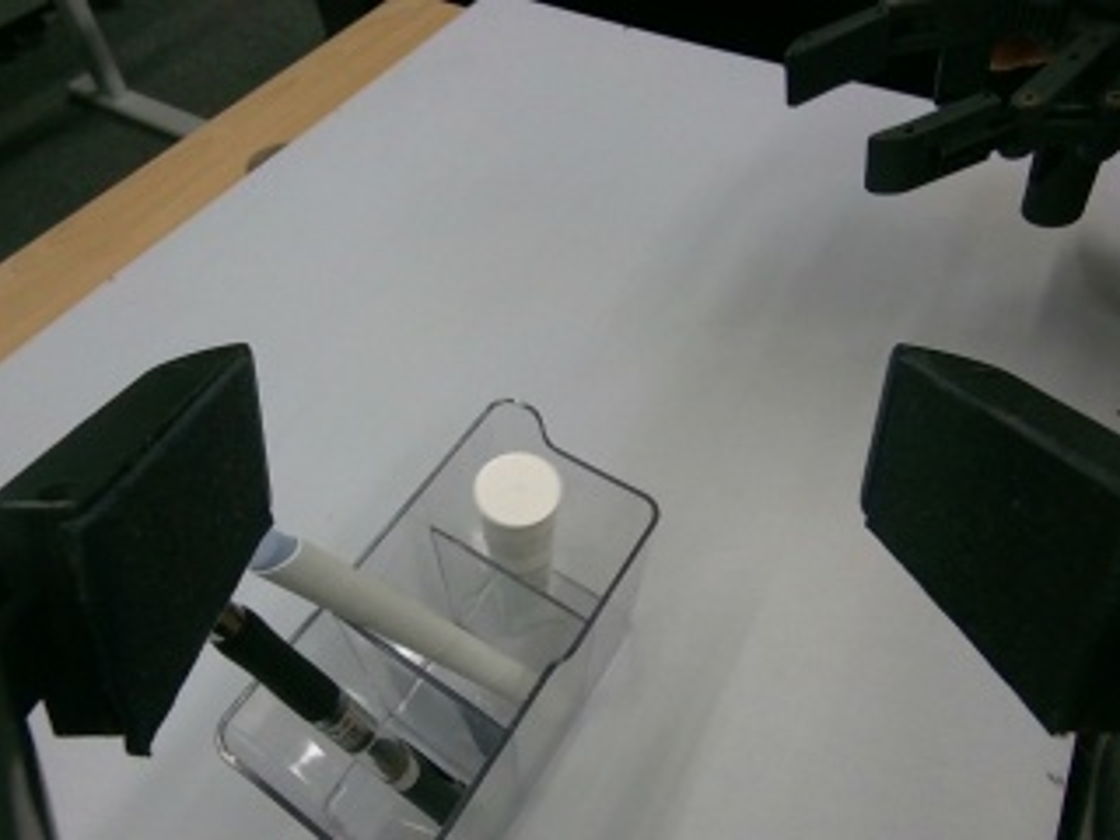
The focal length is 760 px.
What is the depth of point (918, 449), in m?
0.09
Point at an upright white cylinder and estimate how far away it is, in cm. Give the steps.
Location: (519, 509)
Endpoints: (518, 453), (518, 575)
Size in pixels = 575 - 453 = 122 px
Real size ≈ 3.9 cm
Depth = focal length · real size / size in pixels = 760 · 3.9 / 122 = 24.3 cm
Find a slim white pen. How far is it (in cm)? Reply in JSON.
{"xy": [386, 614], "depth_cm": 20.4}
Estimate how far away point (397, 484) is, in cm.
34.3
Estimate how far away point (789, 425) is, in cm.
35.4
